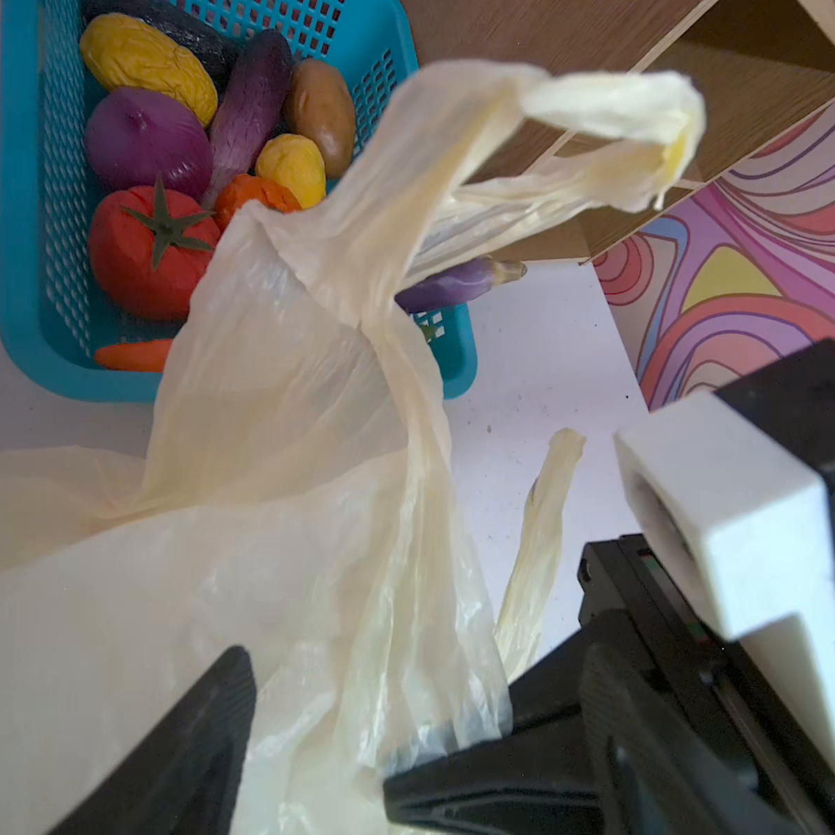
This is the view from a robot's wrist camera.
[request] Considering only the vertical axis of the image, is the teal basket at 59,320 down or up from the eggplant at 184,27?
[reply] down
[request] Suppose the gripper extends 30 centimetres forward. Do the fingertips end up beyond the point level with the eggplant at 184,27?
[reply] no
[request] In the photo, do the fingertips sit to the right or to the left of the eggplant at 184,27?
[reply] right
[request] Centring the tomato at 152,230 horizontally in the frame: does it need to travel right or left?
[reply] right
[request] The teal basket at 59,320 right or left of gripper?
[reply] left
